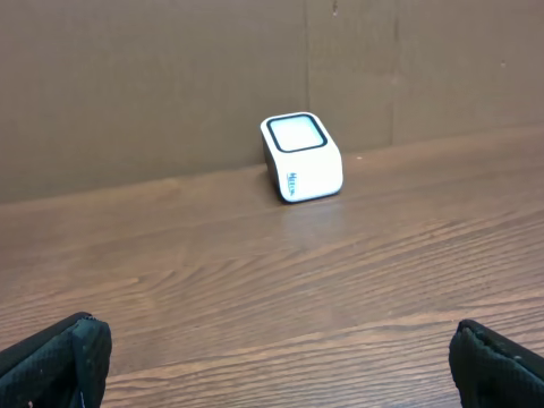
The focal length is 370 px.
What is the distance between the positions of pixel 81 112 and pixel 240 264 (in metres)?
0.372

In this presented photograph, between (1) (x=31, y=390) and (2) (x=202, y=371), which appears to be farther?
(2) (x=202, y=371)

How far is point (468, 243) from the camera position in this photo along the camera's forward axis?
390mm

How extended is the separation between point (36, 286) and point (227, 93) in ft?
1.207

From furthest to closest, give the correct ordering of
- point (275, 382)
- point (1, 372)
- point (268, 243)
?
point (268, 243)
point (275, 382)
point (1, 372)

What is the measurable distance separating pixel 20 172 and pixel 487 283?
0.675m

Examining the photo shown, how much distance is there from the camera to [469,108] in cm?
64.3

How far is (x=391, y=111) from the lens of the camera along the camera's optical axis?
0.627m

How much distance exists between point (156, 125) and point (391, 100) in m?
0.389

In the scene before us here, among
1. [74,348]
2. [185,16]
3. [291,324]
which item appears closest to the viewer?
[74,348]

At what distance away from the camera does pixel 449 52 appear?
591 mm

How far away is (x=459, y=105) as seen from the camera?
0.638 metres

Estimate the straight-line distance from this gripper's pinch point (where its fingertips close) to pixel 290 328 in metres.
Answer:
0.231

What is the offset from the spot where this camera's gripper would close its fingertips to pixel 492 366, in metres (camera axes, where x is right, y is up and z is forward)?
(0.047, 0.000, -0.019)

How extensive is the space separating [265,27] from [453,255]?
0.403 m

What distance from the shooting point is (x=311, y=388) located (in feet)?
0.867

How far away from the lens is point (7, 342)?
13.01 inches

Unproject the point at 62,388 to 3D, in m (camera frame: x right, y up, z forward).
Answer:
(-0.047, -0.042, 0.083)

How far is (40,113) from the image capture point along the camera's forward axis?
561 mm

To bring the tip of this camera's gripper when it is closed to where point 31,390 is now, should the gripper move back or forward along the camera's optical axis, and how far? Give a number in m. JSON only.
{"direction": "back", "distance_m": 0.024}

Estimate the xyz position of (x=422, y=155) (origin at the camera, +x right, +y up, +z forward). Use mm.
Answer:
(244, 78, 594)

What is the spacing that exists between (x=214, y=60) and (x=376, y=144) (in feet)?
1.014

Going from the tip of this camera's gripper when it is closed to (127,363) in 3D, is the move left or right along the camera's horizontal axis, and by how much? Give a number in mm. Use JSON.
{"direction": "left", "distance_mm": 118}

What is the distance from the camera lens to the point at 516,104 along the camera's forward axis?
65.1 cm

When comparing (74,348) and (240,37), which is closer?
(74,348)

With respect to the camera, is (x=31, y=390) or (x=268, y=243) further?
(x=268, y=243)

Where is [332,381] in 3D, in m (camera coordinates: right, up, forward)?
(0.044, -0.130, 0.267)
